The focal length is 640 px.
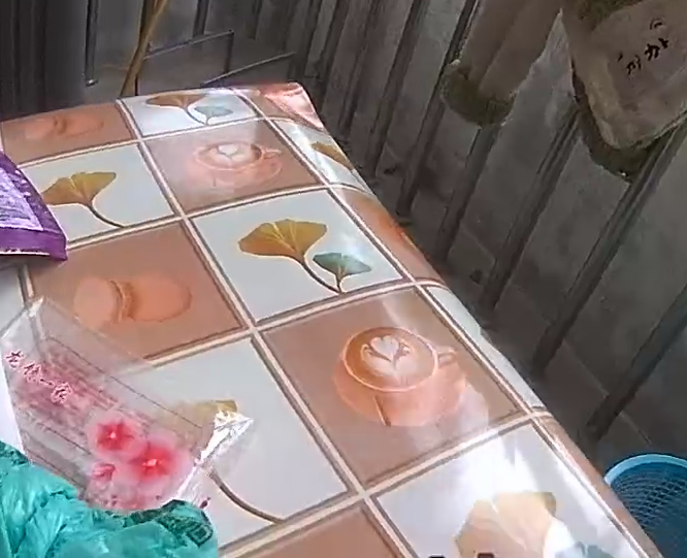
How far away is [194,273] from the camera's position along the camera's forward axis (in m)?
0.324

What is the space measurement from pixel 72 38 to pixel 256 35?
794mm

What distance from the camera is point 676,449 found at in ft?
2.831

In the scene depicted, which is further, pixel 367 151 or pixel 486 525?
pixel 367 151

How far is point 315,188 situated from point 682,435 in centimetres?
75.4

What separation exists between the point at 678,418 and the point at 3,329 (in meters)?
0.911

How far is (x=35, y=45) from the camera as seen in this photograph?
3.027 feet

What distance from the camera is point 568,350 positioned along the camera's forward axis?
1.021 meters

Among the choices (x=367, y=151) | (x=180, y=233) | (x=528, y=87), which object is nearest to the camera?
(x=180, y=233)

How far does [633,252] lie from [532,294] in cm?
18.8

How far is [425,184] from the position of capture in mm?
1215

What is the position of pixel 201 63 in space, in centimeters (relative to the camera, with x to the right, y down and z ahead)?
(-33.3, -50.5, 138.9)

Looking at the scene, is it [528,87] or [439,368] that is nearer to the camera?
[439,368]

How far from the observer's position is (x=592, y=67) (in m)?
0.700

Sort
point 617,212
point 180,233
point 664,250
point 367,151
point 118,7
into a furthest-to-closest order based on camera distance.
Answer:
point 118,7, point 367,151, point 664,250, point 617,212, point 180,233

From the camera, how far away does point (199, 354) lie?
11.12 inches

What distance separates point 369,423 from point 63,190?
0.241 m

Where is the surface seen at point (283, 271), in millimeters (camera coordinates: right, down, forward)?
(-32, -4, 336)

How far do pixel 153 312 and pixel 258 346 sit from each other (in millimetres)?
55

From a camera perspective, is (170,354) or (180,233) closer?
(170,354)

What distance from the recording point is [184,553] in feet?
0.493

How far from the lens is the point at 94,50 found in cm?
150.8

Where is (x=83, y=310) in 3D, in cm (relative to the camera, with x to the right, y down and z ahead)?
(-12.6, 1.0, 29.1)
